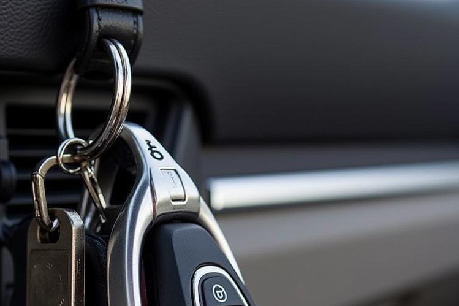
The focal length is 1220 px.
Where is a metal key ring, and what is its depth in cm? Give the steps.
Position in the image: (115, 105)
Endpoints: (76, 161), (119, 43)
Span in pixels = sqrt((119 - 76)^2 + (161 - 43)^2) = 126 px
True span ≈ 3.0 cm
Distance from the camera = focal length * true span / span in pixels = 1220 * 3.0 / 126 = 29.0 cm
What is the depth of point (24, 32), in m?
0.314
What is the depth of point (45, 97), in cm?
34.2
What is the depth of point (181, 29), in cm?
35.4
